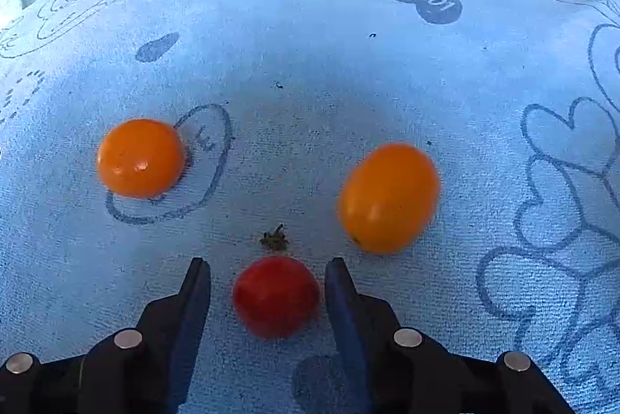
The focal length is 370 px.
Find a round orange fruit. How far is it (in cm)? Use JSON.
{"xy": [140, 158], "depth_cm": 15.4}
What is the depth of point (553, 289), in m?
0.109
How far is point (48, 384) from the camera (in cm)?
6.3
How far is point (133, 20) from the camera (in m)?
0.300
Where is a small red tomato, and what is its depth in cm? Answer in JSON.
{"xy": [275, 295], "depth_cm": 11.3}
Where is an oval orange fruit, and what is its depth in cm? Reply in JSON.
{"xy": [388, 197], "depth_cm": 12.1}
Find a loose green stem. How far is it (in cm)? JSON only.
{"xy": [275, 240], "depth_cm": 14.8}
